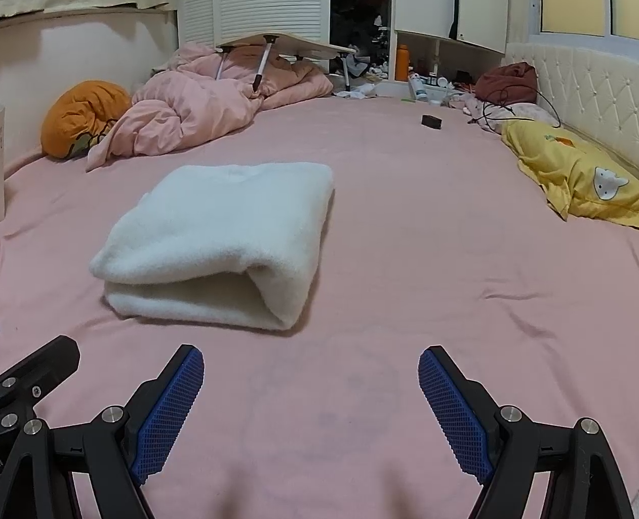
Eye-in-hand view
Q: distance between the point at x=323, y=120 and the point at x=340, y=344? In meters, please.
0.810 m
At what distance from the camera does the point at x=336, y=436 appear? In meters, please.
0.188 m
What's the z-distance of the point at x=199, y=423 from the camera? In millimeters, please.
188 mm
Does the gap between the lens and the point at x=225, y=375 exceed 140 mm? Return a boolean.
true
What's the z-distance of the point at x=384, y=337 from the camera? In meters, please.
0.259 m
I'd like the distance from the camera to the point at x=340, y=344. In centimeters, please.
25.4 cm
